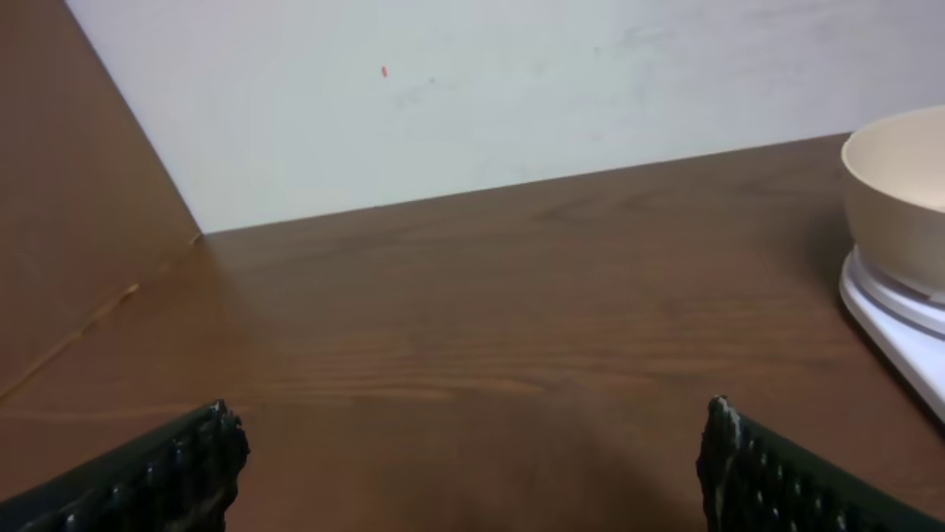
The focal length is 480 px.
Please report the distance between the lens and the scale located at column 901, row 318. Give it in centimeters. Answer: about 25.5 centimetres
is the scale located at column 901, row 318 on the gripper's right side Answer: yes
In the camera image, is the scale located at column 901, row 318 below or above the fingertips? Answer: above
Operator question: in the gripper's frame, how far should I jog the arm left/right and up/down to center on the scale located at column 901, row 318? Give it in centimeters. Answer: right 23.0 centimetres, down 6.5 centimetres
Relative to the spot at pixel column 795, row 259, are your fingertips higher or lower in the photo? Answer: lower
